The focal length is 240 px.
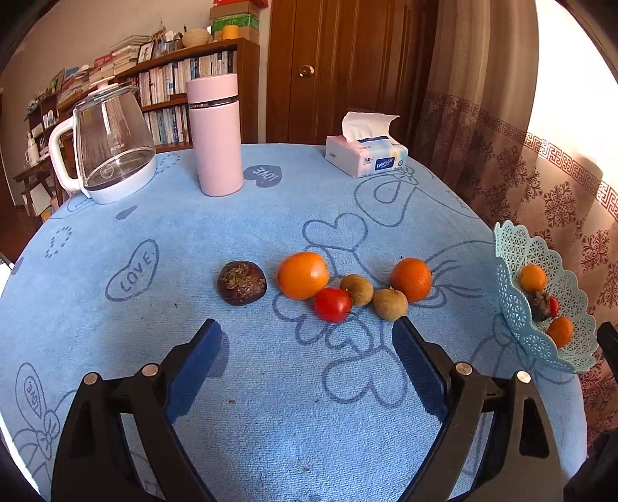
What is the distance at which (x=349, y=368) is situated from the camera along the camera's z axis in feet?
0.498

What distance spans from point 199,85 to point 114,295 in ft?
0.781

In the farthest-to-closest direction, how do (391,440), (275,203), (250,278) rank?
(275,203) > (250,278) > (391,440)

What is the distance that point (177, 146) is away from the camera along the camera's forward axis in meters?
1.052

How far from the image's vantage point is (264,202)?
0.291 meters

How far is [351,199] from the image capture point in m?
0.306

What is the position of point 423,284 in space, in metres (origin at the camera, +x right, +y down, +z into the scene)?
(0.096, 0.024, 0.178)

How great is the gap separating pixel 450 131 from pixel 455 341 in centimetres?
86.5

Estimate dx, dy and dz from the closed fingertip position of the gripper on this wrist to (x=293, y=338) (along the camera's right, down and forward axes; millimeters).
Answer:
(-9, 27, 37)

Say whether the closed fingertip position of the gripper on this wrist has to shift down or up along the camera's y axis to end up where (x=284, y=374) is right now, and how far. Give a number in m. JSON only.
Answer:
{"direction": "down", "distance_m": 0.047}

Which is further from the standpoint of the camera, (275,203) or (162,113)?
(162,113)

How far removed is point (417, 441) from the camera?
10.9 cm

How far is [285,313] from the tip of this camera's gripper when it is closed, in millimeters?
56

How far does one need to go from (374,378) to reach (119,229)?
1.048ft

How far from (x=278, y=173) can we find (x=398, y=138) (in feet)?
3.437

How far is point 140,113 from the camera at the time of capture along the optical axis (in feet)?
0.888

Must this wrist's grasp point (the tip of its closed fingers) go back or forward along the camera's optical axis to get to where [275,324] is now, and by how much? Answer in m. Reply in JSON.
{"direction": "forward", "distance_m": 0.044}

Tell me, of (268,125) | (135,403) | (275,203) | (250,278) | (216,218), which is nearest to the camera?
(135,403)

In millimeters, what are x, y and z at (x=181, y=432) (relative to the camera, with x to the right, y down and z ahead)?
(-81, 115, 105)

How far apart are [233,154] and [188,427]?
0.965 ft

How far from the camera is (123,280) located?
183 mm

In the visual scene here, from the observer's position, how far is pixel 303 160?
39.6 centimetres

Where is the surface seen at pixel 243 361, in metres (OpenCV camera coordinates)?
(-0.045, 0.075, 0.151)

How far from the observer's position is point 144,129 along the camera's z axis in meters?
0.290

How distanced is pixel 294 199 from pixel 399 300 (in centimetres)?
18.7

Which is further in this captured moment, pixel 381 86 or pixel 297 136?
pixel 297 136

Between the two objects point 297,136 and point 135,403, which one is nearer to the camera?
point 135,403
